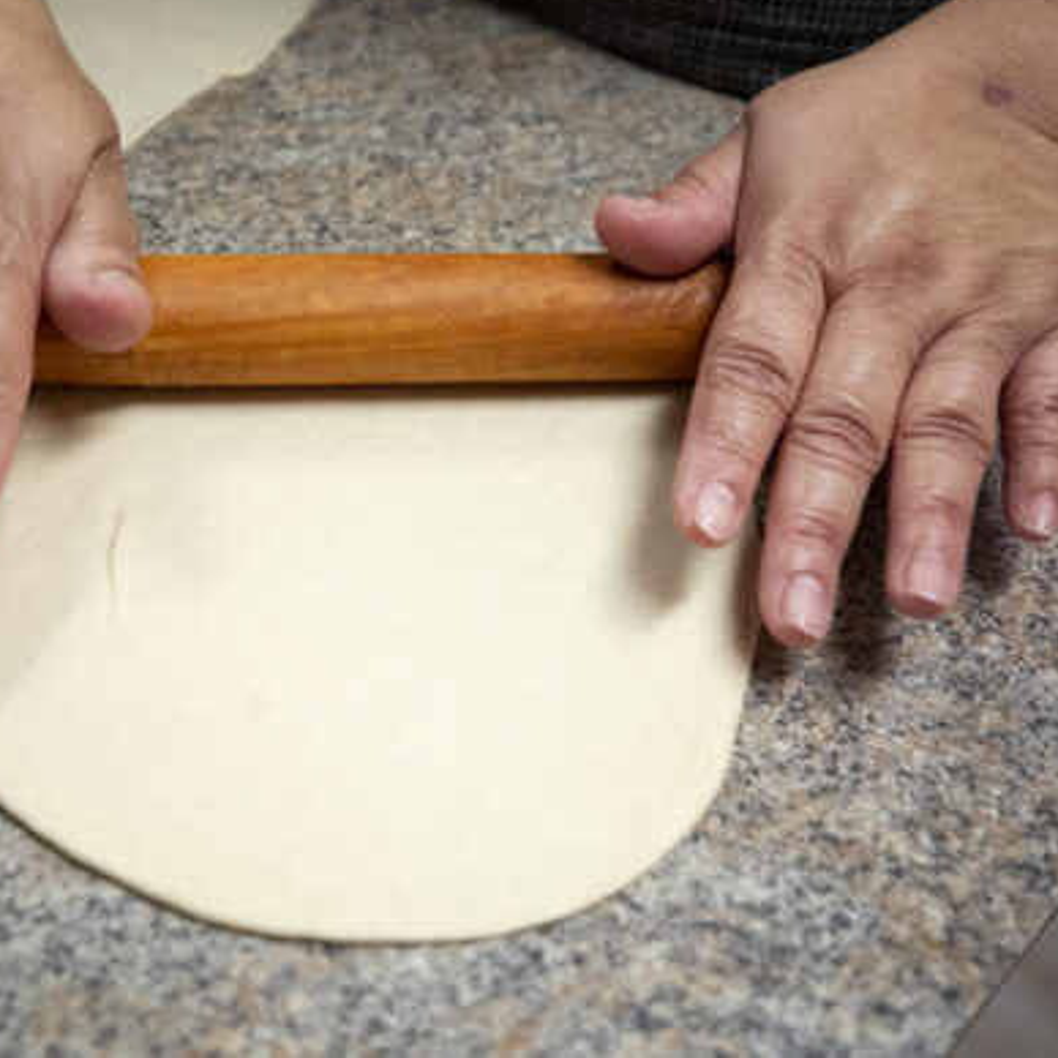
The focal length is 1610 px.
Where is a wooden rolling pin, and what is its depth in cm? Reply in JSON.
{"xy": [399, 320], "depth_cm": 45.4}
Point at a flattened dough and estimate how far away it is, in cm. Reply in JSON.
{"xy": [347, 653], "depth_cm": 41.5}
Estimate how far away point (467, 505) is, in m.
0.446
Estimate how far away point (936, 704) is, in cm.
43.0
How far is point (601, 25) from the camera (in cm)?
62.8
